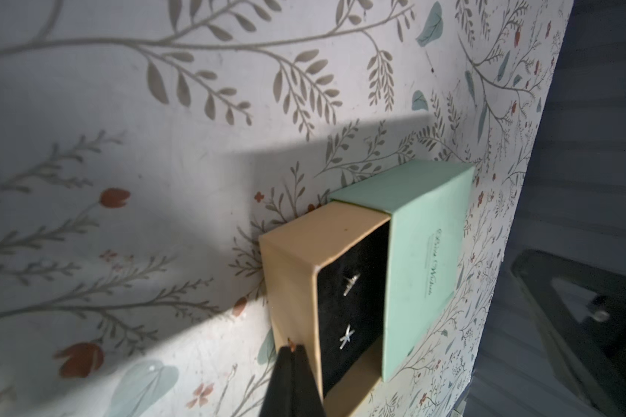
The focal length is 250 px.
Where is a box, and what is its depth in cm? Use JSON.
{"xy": [407, 235], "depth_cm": 10.8}
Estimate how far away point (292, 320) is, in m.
0.097
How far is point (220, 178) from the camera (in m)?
0.088
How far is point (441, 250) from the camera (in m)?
0.138
